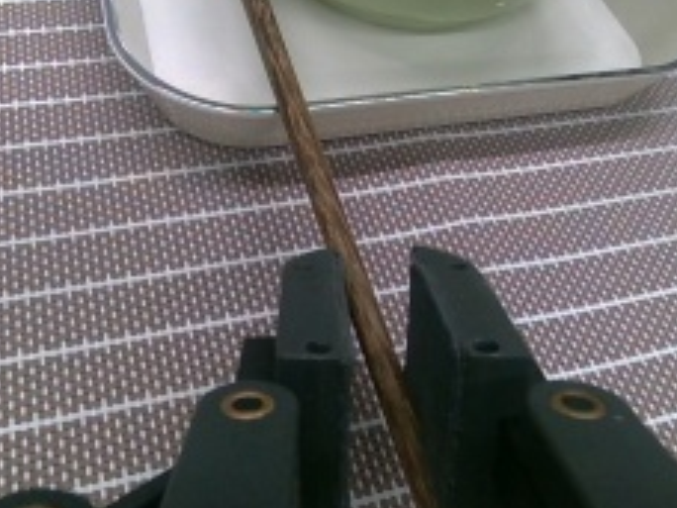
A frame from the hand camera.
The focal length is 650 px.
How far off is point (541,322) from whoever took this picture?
The camera is 0.135 meters from point (541,322).

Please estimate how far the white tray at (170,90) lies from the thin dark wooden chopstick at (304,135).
About 0.035 meters, straight-line.

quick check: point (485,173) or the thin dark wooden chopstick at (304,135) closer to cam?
That would be the thin dark wooden chopstick at (304,135).

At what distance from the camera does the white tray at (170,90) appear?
Roughly 0.128 meters from the viewpoint.

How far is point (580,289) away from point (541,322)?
It's about 0.014 meters.

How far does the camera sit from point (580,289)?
Looks like 0.142 meters.

